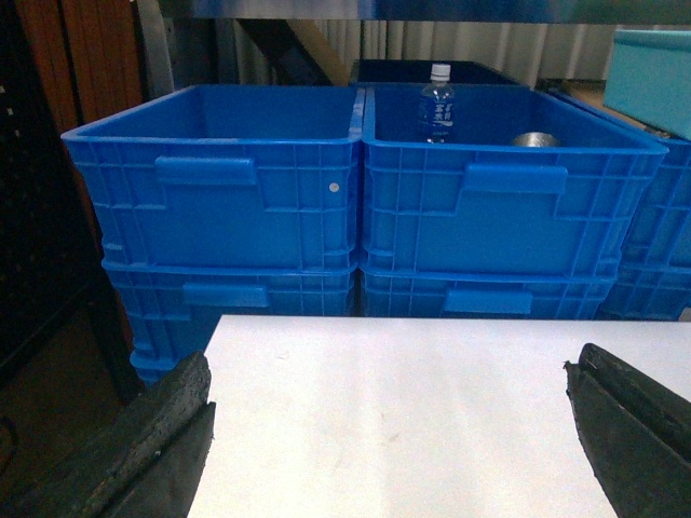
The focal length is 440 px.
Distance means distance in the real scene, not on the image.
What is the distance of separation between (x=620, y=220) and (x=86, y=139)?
0.575 metres

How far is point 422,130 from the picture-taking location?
0.759 metres

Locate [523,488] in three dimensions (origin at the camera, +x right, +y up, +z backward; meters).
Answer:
(0.132, -0.173, -0.343)

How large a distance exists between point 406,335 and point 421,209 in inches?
5.71

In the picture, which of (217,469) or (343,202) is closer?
(217,469)

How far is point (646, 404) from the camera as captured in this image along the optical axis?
0.261 ft

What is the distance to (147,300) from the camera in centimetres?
54.8

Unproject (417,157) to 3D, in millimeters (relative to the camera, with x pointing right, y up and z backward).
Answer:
(63, 116, -449)

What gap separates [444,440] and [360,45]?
1.736 meters

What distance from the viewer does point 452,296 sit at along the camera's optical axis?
20.67 inches

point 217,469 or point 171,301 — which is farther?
point 171,301

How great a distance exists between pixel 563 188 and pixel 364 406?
29.9cm

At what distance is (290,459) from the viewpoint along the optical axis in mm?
364

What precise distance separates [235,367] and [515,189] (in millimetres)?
346

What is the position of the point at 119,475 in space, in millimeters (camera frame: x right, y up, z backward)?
(-37, -33, -68)

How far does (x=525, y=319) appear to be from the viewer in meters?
0.533

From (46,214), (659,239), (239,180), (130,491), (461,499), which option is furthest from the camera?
(46,214)

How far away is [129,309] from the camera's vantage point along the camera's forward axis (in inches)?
22.11

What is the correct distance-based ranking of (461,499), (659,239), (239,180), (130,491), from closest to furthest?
(130,491) → (461,499) → (239,180) → (659,239)

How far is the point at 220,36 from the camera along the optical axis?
1.029 metres

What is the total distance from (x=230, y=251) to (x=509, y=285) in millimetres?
334

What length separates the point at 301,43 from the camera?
3.887 ft
